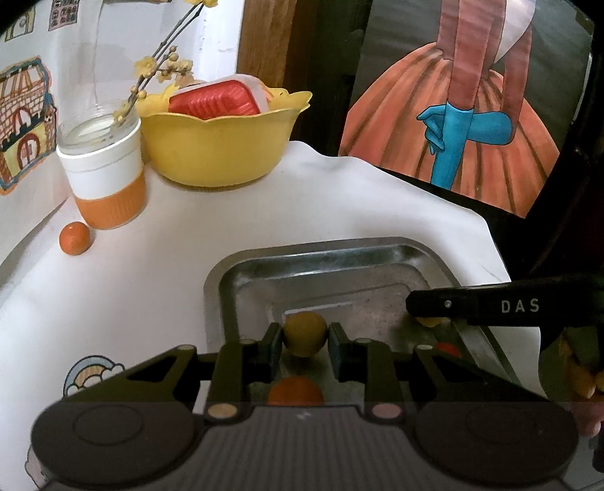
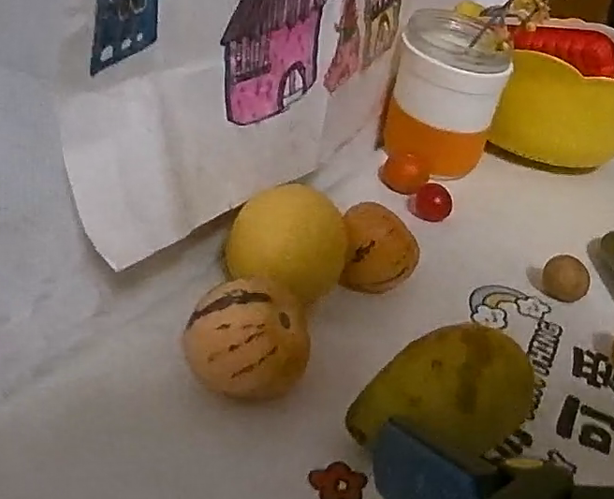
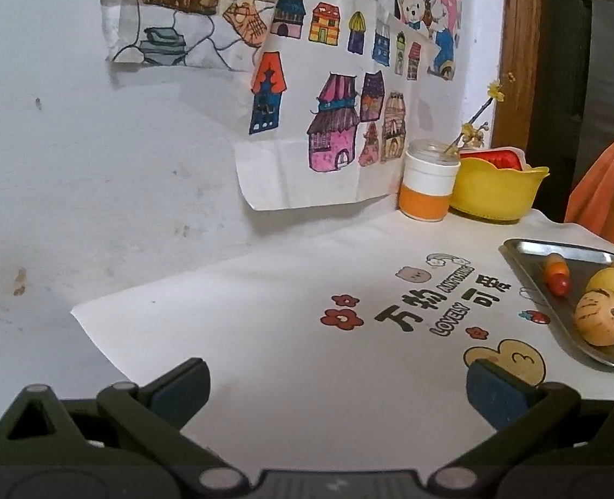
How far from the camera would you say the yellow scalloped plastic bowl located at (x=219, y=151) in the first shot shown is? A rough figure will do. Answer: 24 centimetres from the camera.
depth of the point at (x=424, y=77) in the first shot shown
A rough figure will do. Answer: It's about 48 centimetres away.
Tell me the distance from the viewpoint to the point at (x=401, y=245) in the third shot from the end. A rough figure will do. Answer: Maybe 25 centimetres.
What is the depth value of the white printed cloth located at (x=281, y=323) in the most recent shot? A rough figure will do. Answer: Close to 28 centimetres.
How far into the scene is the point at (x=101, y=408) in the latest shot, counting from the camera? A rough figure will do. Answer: The camera is 8 centimetres from the point at (x=101, y=408) in the latest shot.
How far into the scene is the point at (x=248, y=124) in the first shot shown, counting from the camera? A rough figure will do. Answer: It's 23 centimetres away.
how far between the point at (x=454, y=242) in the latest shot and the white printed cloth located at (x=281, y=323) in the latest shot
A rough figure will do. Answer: 31 centimetres
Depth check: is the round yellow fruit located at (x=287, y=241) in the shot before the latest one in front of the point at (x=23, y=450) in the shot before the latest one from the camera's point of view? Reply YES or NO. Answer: NO
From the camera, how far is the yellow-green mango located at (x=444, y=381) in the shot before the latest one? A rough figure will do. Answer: It's roughly 24 centimetres from the lens.
